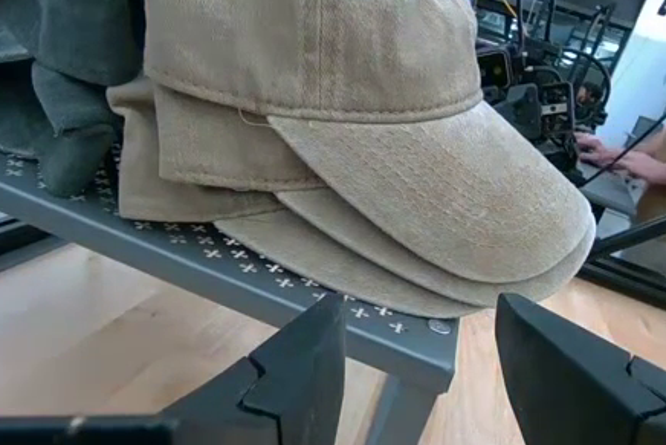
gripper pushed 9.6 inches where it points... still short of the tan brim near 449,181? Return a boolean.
false

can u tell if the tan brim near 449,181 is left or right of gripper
right

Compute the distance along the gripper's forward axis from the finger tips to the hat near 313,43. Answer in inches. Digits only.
3.5

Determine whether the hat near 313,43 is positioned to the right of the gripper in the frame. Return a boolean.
false

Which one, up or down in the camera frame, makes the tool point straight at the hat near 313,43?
up

